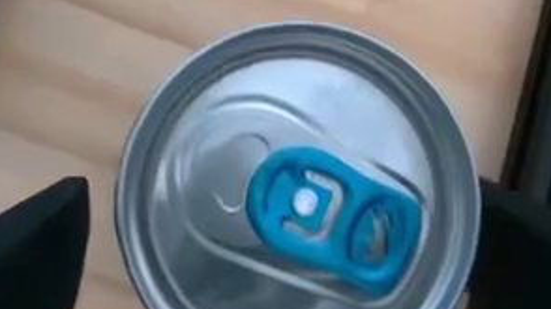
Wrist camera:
Pixel [12, 274] sits 73 mm from the camera.
The depth of pixel [87, 216] is 103 mm.
The distance from the camera to pixel [340, 296] is 91 mm.
The picture puts pixel [538, 36] at a depth of 253 mm.
The estimated depth of pixel [72, 105] from the camera is 211 mm.
Pixel [165, 10] is at a depth of 220 mm.
Looking through the camera, pixel [351, 36] is about 91 mm away.
Going straight from pixel [165, 10] to pixel [87, 216] covers 133 mm.
